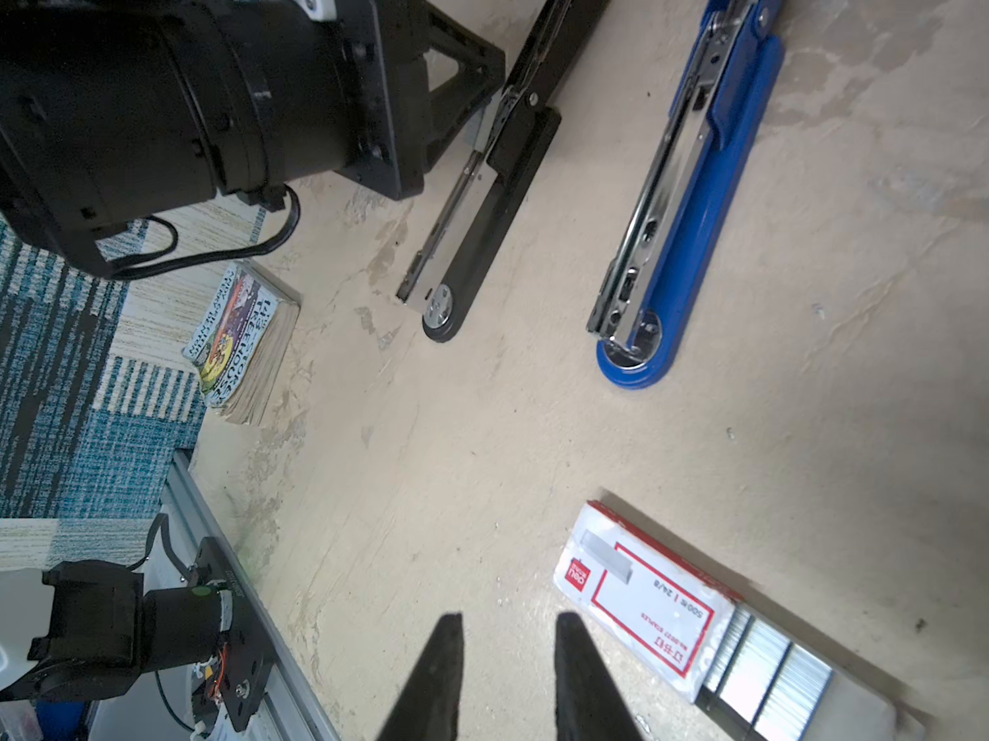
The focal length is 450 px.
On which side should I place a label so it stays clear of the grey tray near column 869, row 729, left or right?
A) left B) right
A
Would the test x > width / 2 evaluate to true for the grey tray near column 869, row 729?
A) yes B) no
A
